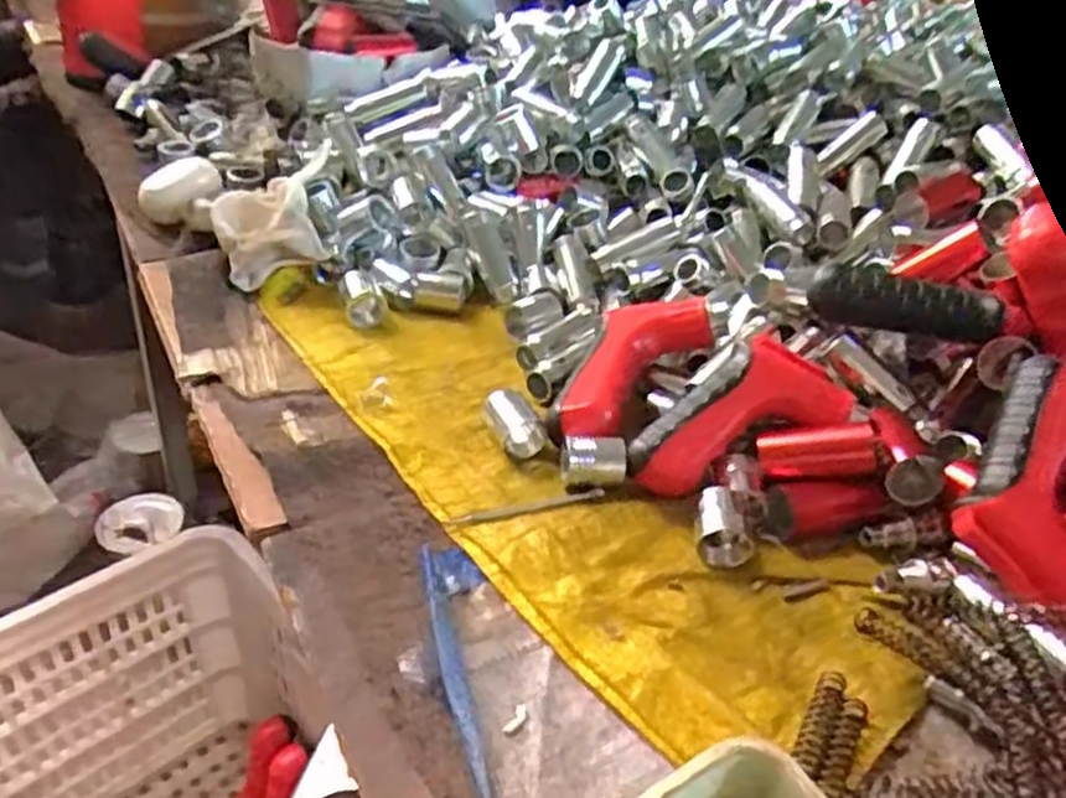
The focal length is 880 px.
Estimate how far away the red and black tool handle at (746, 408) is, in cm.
50.4
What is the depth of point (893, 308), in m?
0.498
